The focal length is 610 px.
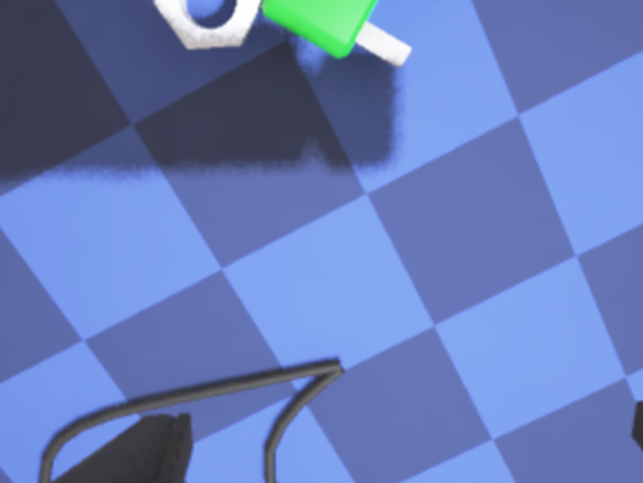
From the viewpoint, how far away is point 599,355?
226 millimetres

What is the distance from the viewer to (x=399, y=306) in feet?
0.706

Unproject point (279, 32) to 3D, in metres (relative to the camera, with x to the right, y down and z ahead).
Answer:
(-0.013, -0.064, 0.184)

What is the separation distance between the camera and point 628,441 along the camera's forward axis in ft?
0.786

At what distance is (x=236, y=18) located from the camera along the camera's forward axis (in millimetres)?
169

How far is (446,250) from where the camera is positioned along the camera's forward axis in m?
0.210

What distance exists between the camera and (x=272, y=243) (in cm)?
20.5

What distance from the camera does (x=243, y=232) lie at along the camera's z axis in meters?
0.203

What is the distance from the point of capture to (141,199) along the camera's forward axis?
0.198 metres

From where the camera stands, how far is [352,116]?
19.3 centimetres
